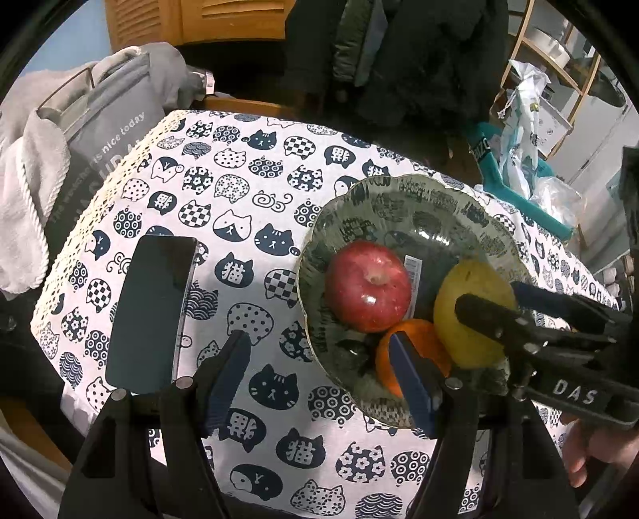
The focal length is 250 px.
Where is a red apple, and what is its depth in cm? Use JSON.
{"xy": [367, 283], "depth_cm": 17.3}
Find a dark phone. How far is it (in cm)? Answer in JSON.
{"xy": [149, 316], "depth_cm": 18.1}
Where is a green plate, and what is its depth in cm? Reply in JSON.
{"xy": [427, 220], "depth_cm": 27.4}
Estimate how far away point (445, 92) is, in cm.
38.7
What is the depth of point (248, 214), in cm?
25.4
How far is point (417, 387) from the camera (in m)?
0.079
